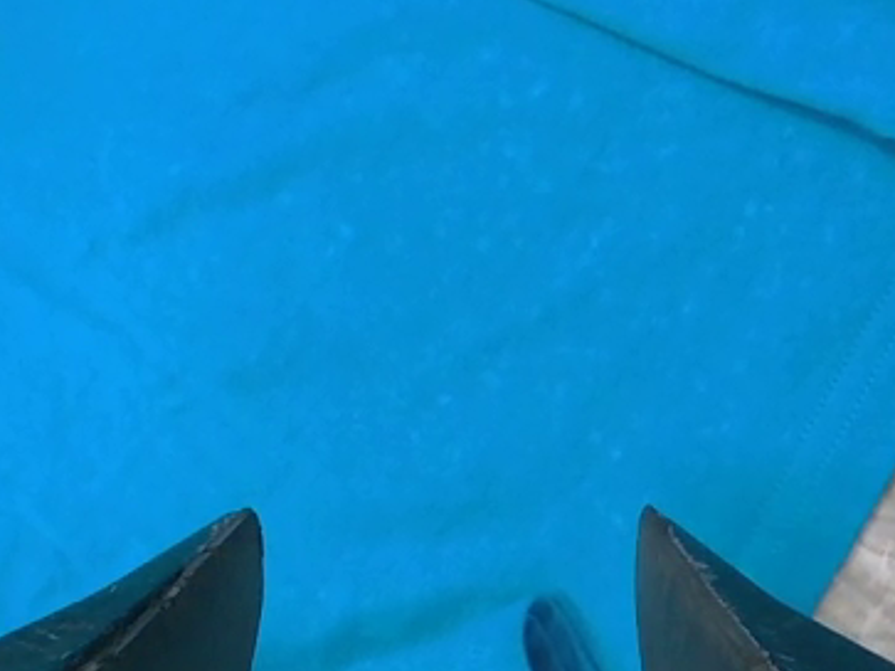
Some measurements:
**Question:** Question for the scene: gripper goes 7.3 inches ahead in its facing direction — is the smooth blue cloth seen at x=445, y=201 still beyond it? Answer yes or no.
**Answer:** No.

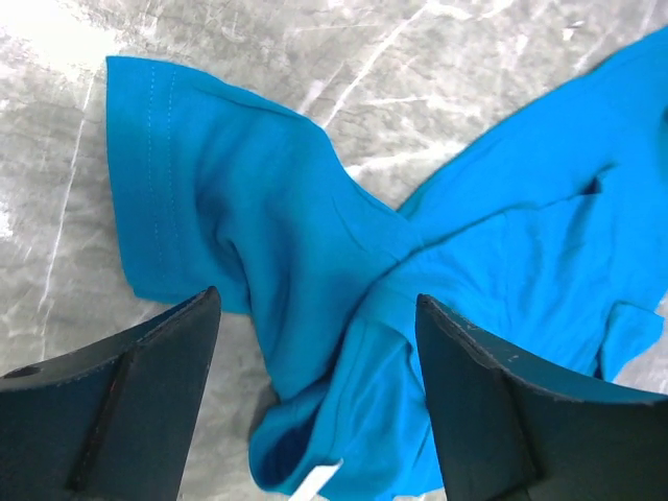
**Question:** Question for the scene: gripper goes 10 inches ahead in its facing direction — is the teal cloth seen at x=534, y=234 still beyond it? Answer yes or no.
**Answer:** No.

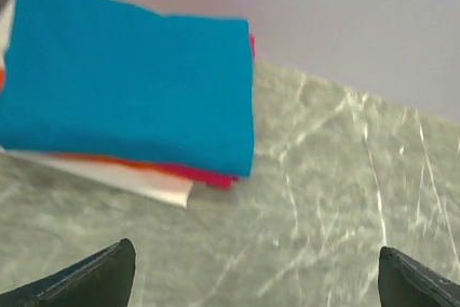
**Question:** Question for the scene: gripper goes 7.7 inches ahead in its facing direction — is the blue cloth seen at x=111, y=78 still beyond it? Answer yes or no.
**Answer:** Yes.

